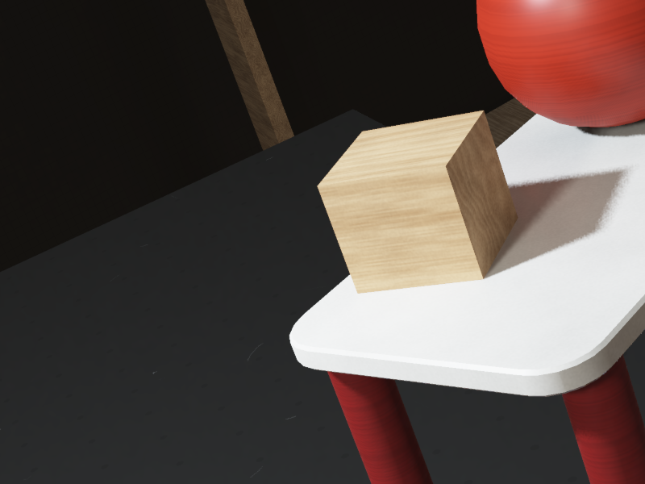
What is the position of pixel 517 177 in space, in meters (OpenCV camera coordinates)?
(0.062, -0.021, 0.468)

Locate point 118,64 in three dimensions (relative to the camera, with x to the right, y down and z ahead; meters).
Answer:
(-0.443, -0.387, 3.193)

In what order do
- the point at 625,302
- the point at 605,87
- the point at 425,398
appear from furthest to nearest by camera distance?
the point at 425,398 > the point at 605,87 > the point at 625,302

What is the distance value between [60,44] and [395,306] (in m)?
2.799

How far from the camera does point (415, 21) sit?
139.81 inches

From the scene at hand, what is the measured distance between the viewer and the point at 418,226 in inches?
16.18

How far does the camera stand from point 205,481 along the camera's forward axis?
33.17 inches

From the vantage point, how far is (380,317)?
0.412 m

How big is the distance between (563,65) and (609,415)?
0.401 feet

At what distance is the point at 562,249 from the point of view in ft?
1.350

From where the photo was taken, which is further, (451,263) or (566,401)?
(451,263)

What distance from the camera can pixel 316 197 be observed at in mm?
1184

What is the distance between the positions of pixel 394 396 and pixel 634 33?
129mm

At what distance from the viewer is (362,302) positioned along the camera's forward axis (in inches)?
16.73

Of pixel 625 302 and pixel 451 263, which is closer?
pixel 625 302

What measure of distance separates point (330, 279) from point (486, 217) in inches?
24.26

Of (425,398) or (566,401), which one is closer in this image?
(566,401)

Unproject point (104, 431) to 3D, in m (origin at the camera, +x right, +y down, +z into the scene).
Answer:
(-0.140, 0.121, 0.942)

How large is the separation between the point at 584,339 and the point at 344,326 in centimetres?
7.8

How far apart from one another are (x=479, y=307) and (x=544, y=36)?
9.5 centimetres

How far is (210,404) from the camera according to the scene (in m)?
0.925

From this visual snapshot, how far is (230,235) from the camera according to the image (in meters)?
1.172

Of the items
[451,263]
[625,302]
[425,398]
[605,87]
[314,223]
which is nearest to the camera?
[625,302]
